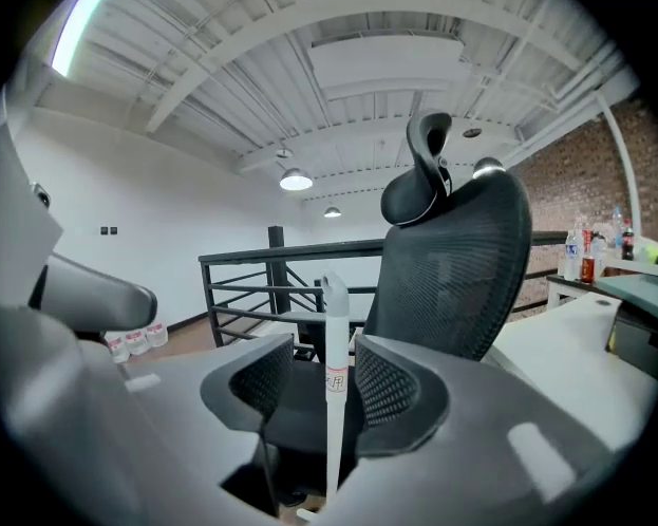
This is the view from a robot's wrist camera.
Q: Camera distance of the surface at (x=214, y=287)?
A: 1020 mm
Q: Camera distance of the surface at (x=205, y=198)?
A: 2108 mm
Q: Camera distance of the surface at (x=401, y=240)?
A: 380 mm
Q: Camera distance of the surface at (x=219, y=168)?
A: 2277 mm
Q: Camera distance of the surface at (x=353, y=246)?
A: 720 mm
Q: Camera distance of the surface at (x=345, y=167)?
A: 3777 mm
